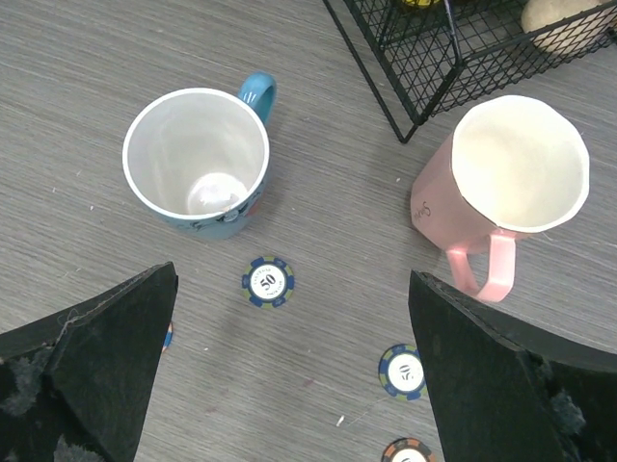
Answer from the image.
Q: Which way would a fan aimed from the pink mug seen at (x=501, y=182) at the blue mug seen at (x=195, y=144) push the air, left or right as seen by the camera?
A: left
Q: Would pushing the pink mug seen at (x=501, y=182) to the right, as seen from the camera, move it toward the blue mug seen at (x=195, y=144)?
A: no
